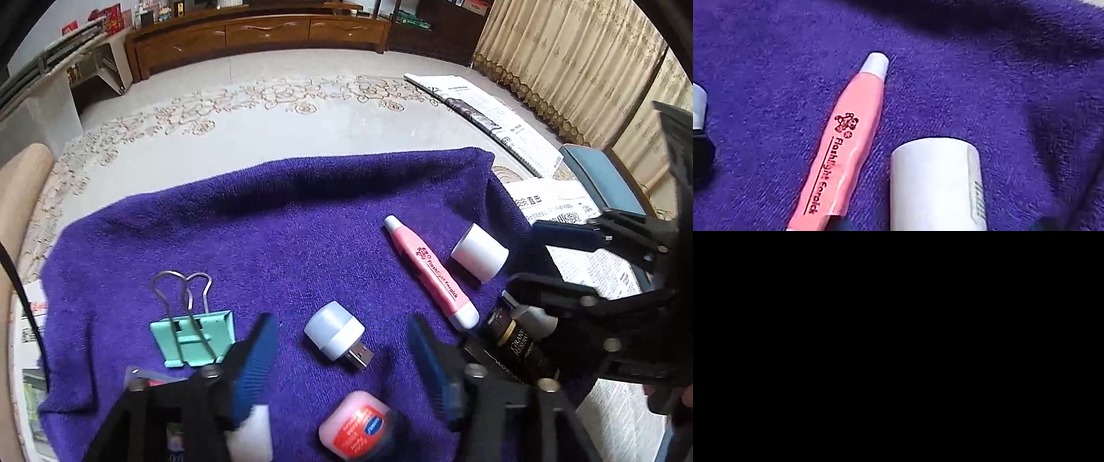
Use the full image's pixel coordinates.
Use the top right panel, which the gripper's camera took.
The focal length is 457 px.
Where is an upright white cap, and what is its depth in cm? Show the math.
Location: (938, 200)
Endpoints: (889, 200), (984, 200)
Span in the image = 984 − 889 = 95 px
Actual span ≈ 2.7 cm
Depth = focal length × actual span / span in the image = 457 × 2.7 / 95 = 13.0 cm
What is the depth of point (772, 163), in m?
0.160
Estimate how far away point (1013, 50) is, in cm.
17.0
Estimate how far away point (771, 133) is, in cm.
16.7
